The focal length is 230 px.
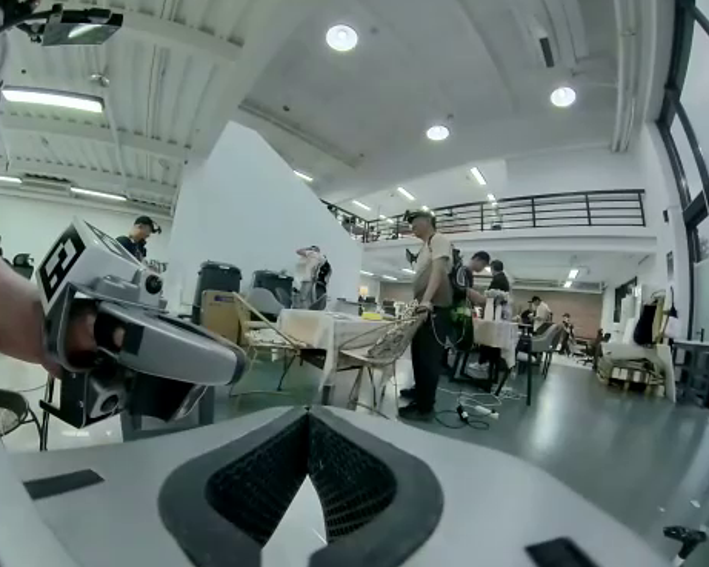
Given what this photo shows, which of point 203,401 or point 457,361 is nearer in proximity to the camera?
point 203,401

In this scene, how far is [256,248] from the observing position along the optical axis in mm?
2917

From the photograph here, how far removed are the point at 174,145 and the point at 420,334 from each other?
345.3 cm

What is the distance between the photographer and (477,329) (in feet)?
7.50

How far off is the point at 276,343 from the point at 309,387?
888 mm

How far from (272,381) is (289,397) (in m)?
0.28

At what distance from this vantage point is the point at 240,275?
8.912 ft

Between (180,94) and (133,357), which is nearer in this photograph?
(133,357)

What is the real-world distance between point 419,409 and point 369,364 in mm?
763

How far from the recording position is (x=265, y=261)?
3045 mm

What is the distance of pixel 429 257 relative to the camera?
1.78 m

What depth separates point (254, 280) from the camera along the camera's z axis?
2.83 meters

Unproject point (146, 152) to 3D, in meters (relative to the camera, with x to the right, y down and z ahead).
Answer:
(-2.380, -1.635, 1.912)

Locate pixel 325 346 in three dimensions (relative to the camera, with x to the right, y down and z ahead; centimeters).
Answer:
(-15.8, 35.3, 126.8)

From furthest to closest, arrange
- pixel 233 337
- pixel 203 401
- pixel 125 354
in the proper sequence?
pixel 233 337 > pixel 203 401 > pixel 125 354

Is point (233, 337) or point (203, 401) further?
point (233, 337)

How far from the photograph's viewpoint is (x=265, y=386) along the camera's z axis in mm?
1713

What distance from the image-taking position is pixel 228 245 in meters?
2.60

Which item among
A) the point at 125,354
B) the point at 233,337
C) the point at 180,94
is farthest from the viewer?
the point at 233,337

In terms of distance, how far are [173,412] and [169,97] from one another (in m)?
2.78

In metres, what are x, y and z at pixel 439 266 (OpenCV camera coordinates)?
(0.618, -0.124, 1.705)

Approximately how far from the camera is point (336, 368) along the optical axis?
4.149ft

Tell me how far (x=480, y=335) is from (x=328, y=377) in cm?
173.3
